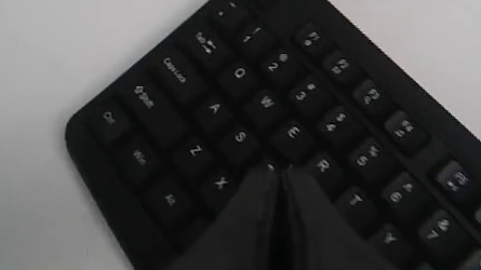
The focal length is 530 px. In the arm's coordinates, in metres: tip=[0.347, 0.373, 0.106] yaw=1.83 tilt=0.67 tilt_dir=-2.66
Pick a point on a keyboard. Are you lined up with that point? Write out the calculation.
Keyboard: pixel (266, 79)
Spot straight below the gripper: (315, 239)
Offset right in the picture ≈ -0.021 m
Offset up in the picture ≈ 0.069 m
Picture right, in the arm's axes = (cos(yaw), sin(yaw)) = (cos(1.83), sin(1.83)) = (-0.256, 0.967)
Picture up, in the arm's axes = (-sin(yaw), cos(yaw)) = (-0.967, -0.256)
Move = offset right × picture right + offset up × picture up = -0.021 × (-0.256, 0.967) + 0.069 × (-0.967, -0.256) = (-0.061, -0.038) m
Target = tip + move = (0.347, 0.373) + (-0.061, -0.038) = (0.286, 0.335) m
Length of the move = √((-0.061)² + (-0.038)²) = 0.072 m
Lined up (within 0.02 m)? 0.072 ≥ 0.02, so no
